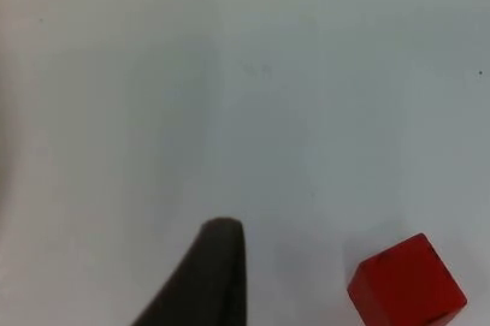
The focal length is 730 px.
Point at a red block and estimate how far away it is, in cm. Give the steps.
Pixel: (406, 289)
Opposite edges: (359, 317), (448, 270)
Size in the image = √((448 − 359)² + (317 − 270)²) = 101 px
Actual size ≈ 6.8 cm
Distance from the camera = focal length × actual size ÷ size in the image = 730 × 6.8 ÷ 101 = 49.1 cm
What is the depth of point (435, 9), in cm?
65.9
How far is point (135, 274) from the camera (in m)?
0.493
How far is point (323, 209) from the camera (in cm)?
53.3
